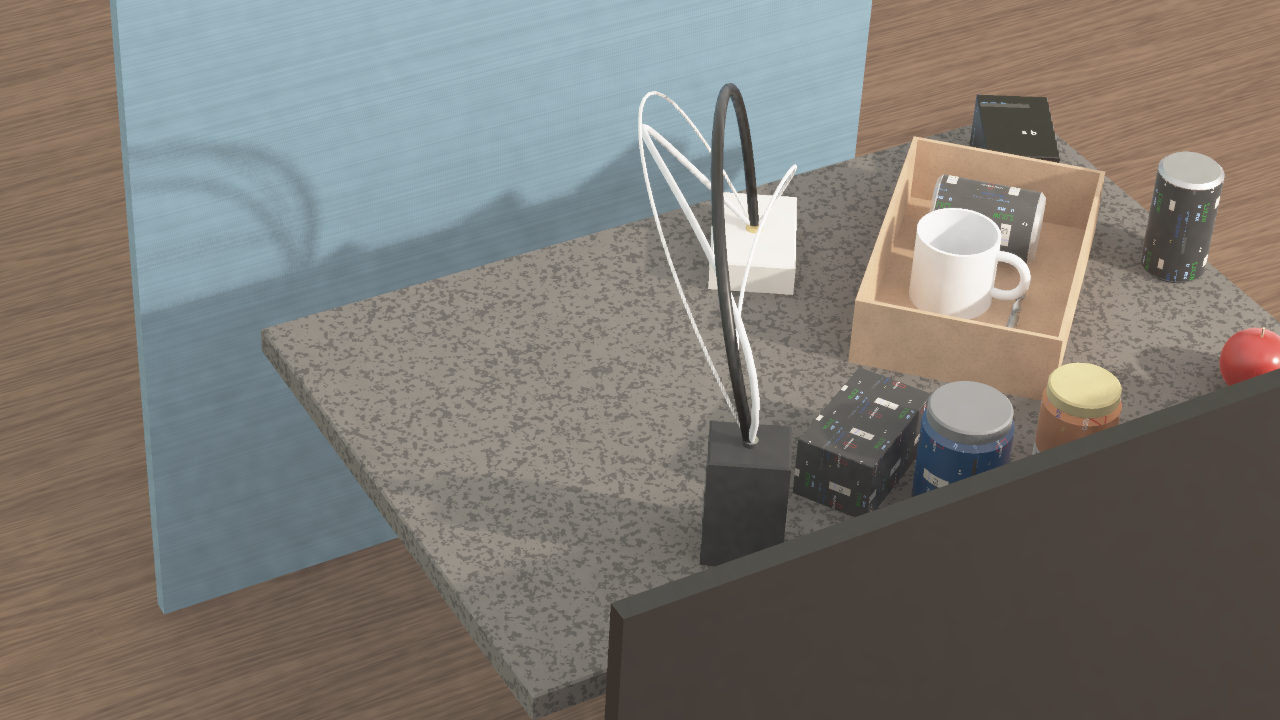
Prompt: What's the depth of the mug at (960, 264) in this frame?
Response: About 2.77 m.

Prompt: Looking at this photo, what's the depth of the point at (962, 190)?
Response: About 2.86 m.

Prompt: The can at (1182, 217) is how far from the box at (860, 443)?
Response: About 0.49 m.

Prompt: dist the point at (986, 61) to the jar at (962, 434)?
Response: About 2.02 m.

Prompt: What distance separates the can at (1182, 217) from the camera?
Response: About 2.83 m.

